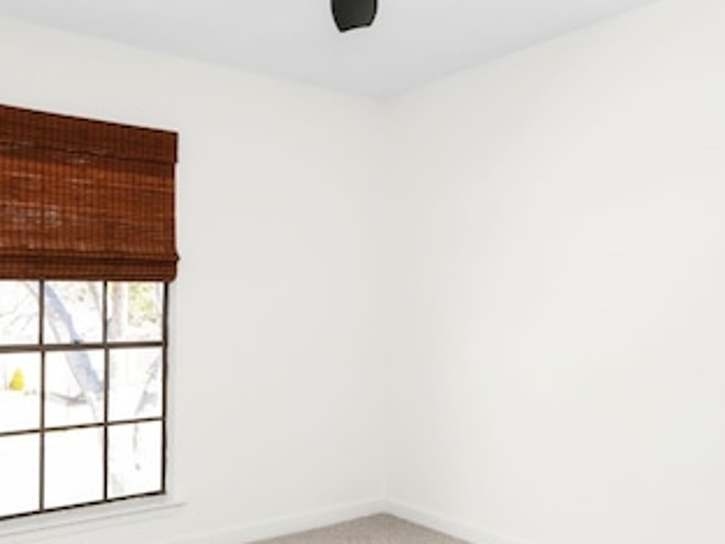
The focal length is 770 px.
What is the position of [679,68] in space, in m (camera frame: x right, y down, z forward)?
(1.34, -0.85, 3.29)

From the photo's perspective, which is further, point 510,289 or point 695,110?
point 510,289

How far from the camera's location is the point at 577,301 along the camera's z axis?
367cm

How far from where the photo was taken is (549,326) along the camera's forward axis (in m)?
3.80

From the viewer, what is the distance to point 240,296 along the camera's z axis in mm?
4194

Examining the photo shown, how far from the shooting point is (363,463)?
15.4 ft

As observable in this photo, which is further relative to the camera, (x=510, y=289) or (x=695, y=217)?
(x=510, y=289)

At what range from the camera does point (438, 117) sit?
448 cm

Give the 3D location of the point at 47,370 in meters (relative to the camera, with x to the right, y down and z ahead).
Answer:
(-1.48, 0.47, 3.62)

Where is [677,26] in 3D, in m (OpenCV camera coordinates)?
(1.33, -1.03, 3.30)

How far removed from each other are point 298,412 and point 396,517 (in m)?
0.92

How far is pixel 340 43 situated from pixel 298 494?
2.47m

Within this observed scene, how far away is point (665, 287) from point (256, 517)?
247 cm

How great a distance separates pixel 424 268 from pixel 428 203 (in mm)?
380

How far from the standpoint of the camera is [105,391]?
12.4 feet

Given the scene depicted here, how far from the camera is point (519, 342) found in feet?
13.0

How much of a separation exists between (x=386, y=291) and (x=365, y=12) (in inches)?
96.7

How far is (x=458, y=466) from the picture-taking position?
4267 mm

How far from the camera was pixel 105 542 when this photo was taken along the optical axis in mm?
3711

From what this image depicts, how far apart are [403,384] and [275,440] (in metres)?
0.86

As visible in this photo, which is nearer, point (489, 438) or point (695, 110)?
point (695, 110)
